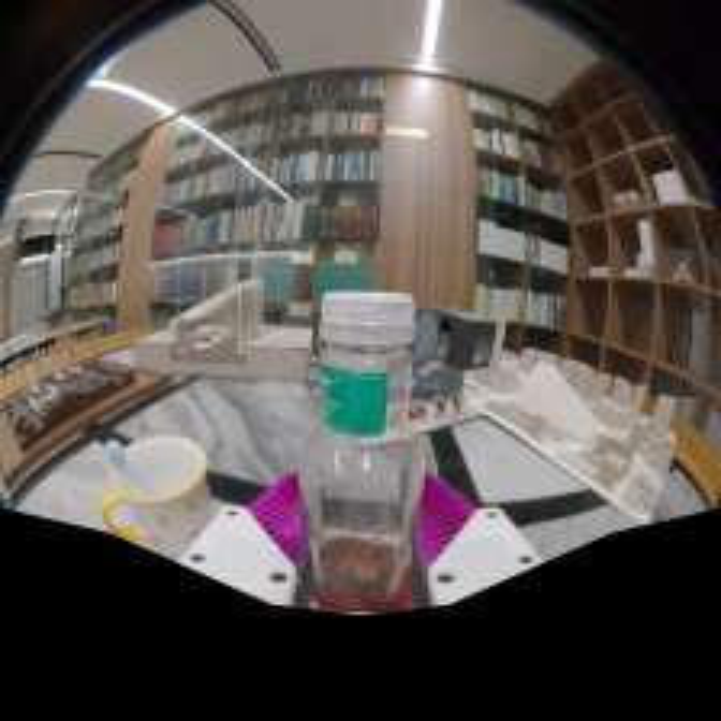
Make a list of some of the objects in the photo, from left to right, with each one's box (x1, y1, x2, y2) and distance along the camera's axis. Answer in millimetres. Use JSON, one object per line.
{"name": "white yellow mug", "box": [100, 435, 212, 560], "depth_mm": 200}
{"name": "white architectural model", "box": [132, 277, 312, 380], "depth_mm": 663}
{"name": "wooden bookshelf", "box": [148, 68, 386, 325], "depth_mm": 1838}
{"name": "book", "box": [296, 264, 312, 303], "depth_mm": 2058}
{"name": "book", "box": [303, 203, 319, 238], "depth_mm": 1949}
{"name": "book", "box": [315, 206, 332, 238], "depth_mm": 1965}
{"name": "book", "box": [348, 206, 364, 238], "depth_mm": 1951}
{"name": "book", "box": [357, 206, 377, 238], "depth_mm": 1933}

